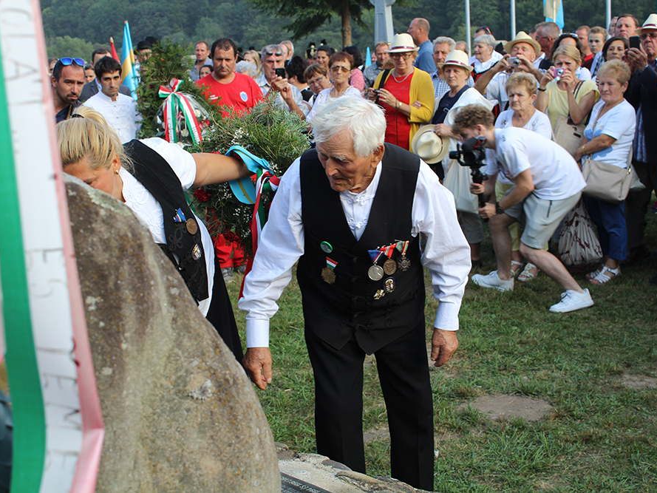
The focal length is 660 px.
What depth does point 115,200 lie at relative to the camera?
134cm

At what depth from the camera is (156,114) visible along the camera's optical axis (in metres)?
5.46

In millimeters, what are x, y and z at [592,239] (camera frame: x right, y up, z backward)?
(2450, 69, -6090)

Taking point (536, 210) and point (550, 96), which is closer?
point (536, 210)

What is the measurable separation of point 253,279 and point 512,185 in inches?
157

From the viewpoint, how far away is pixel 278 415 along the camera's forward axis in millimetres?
3992

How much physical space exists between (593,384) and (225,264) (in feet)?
11.8

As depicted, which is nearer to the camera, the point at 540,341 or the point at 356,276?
the point at 356,276

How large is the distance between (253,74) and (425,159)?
4.23 m

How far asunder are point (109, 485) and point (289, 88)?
6.14 m

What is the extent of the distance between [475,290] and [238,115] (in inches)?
130

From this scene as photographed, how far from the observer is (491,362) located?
4540 mm

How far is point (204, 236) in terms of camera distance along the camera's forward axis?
2.87 metres

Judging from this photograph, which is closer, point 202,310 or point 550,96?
point 202,310

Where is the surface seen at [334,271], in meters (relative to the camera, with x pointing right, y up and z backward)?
(0.02, -0.10, -2.70)

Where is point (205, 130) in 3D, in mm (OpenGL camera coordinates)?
(-628, 594, -3369)

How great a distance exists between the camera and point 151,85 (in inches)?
216

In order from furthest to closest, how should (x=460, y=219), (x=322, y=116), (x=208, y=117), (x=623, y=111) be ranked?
(x=460, y=219), (x=623, y=111), (x=208, y=117), (x=322, y=116)

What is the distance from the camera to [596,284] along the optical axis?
235 inches

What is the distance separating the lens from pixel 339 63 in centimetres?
662

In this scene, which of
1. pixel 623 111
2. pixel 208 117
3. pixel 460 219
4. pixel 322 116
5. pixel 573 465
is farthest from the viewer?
pixel 460 219

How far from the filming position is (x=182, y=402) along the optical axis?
139 cm

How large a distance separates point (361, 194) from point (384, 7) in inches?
460
